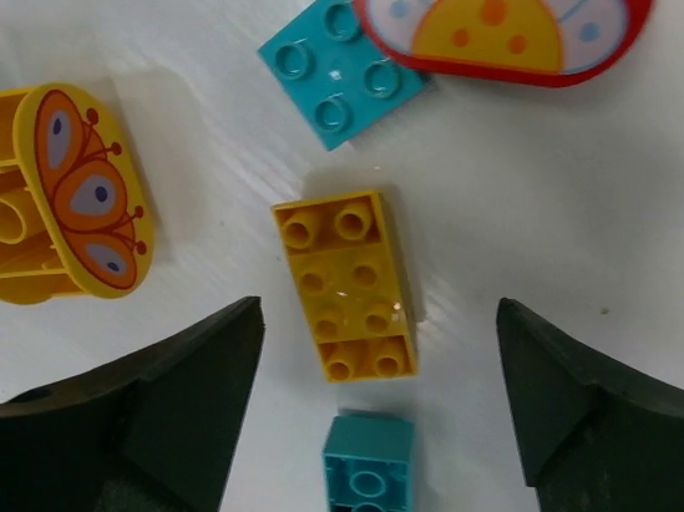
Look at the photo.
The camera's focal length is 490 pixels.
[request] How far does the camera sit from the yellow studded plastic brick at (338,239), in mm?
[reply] 144 mm
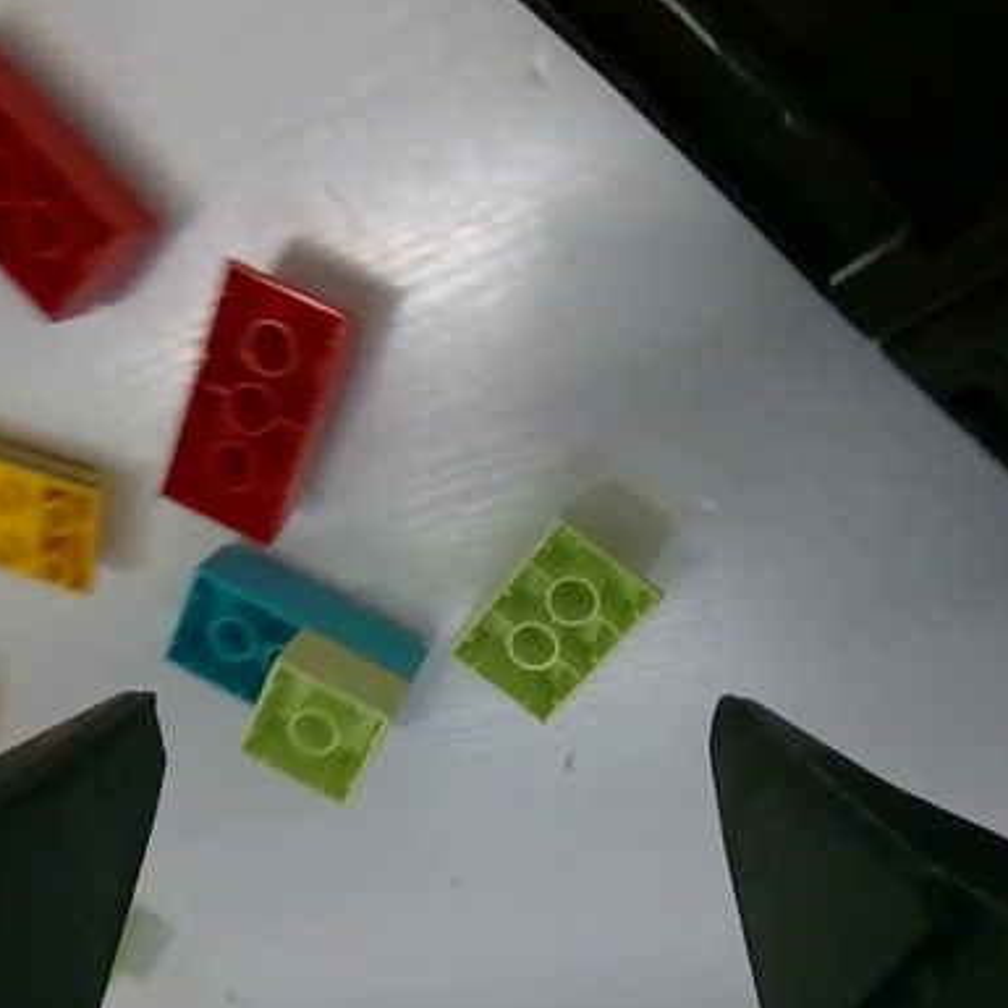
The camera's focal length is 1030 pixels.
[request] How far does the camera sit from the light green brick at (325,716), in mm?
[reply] 255 mm
